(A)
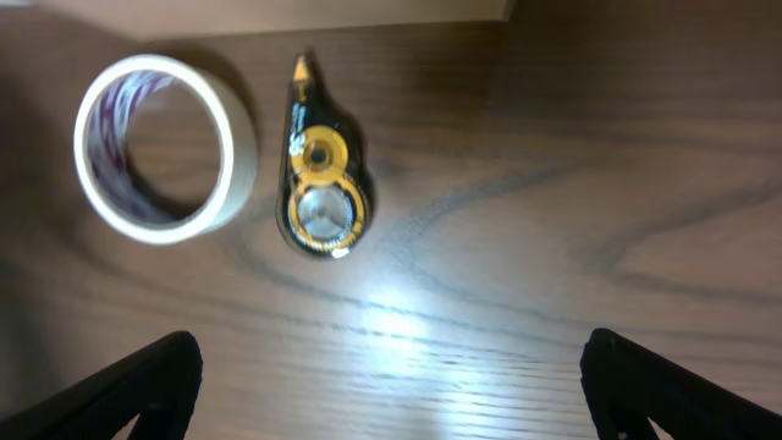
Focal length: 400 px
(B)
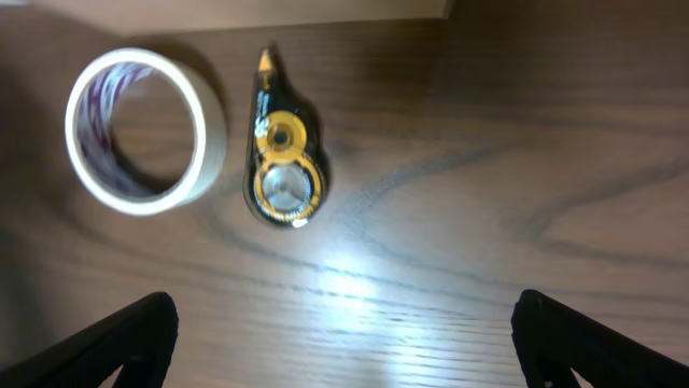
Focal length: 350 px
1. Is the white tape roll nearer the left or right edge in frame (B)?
Left.
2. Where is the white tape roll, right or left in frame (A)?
Left.
